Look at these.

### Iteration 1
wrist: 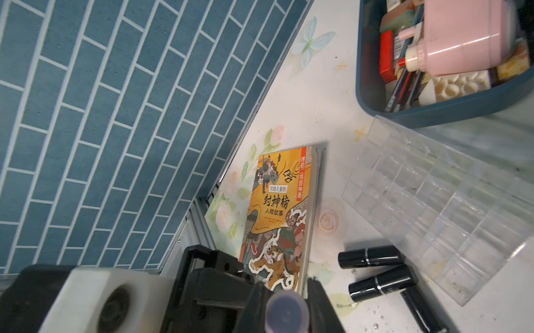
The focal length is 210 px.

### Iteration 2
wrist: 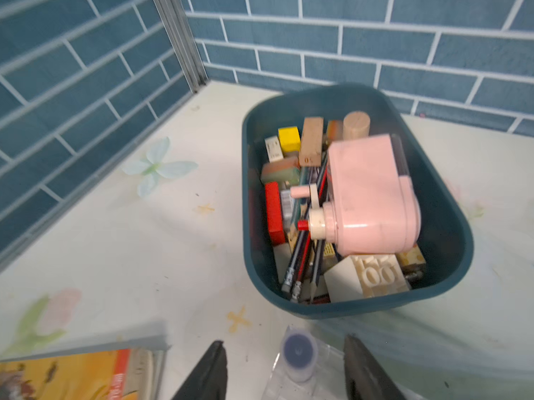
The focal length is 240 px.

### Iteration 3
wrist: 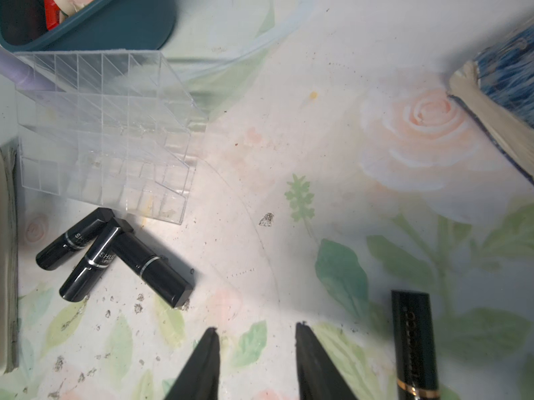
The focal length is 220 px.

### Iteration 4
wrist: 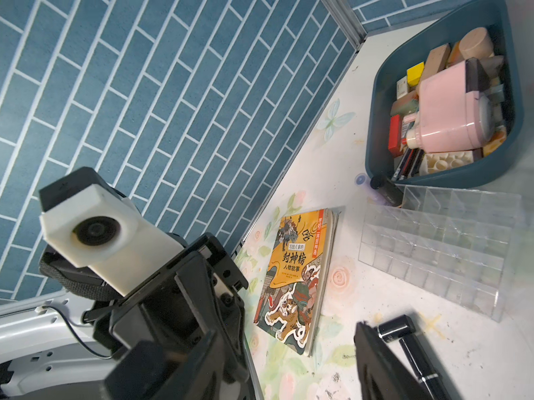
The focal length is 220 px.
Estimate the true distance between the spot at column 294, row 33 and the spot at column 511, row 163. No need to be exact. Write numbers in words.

fifty-three centimetres

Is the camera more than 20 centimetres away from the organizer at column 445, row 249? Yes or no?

yes

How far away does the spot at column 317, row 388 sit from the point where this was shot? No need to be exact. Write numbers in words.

thirty-one centimetres

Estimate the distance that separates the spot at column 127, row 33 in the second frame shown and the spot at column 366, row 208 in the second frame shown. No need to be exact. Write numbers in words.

forty-six centimetres

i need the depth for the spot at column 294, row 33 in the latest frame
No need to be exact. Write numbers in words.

fifty-seven centimetres

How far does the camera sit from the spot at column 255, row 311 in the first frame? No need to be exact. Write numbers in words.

seven centimetres

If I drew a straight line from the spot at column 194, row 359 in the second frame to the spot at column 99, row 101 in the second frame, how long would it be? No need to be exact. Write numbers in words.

forty centimetres

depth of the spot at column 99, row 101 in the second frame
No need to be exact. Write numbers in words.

forty-one centimetres

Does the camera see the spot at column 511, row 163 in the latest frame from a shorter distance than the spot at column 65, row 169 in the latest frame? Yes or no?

yes

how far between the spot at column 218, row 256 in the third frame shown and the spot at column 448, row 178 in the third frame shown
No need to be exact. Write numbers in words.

seventeen centimetres

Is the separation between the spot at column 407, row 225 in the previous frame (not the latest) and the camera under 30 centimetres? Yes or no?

yes

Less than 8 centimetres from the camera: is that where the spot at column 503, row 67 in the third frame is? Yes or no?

no

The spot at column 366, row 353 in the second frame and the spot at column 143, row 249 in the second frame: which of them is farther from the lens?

the spot at column 143, row 249 in the second frame

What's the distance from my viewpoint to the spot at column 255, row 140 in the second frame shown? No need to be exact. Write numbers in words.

twenty-nine centimetres

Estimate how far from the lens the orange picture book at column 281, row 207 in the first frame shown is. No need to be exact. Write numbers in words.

thirty-seven centimetres

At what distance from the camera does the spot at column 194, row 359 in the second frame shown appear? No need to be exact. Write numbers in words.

nineteen centimetres

